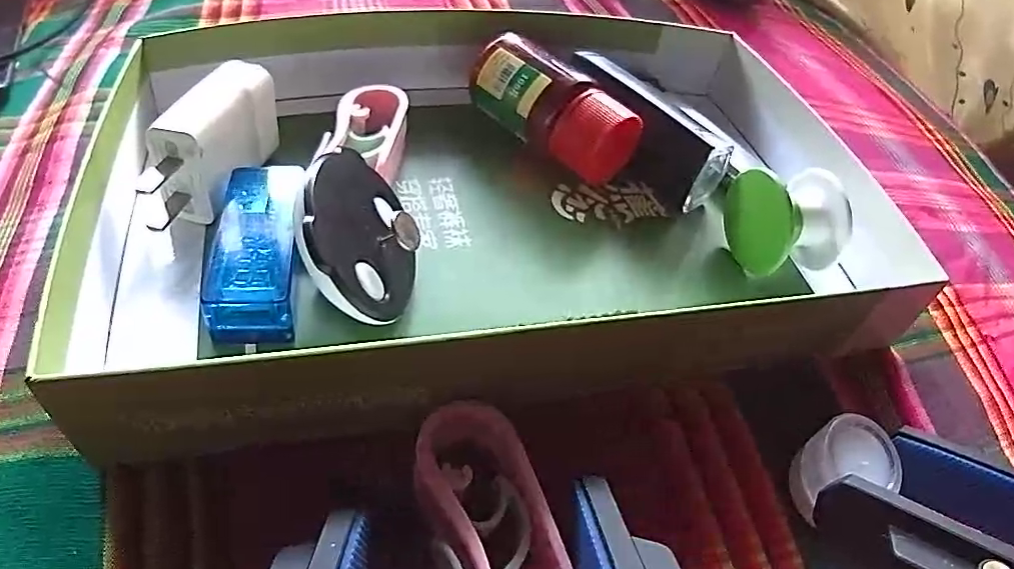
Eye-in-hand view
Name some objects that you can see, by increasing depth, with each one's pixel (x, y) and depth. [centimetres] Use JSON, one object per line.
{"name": "blue plastic object", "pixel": [247, 296], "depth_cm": 13.6}
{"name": "black and white disc", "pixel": [358, 244], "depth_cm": 14.2}
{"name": "white power adapter", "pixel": [226, 122], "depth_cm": 15.4}
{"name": "green cardboard box", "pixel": [535, 282], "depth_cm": 17.0}
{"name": "red-capped bottle", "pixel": [545, 101], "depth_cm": 18.4}
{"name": "pink clip", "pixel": [370, 121], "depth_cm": 18.9}

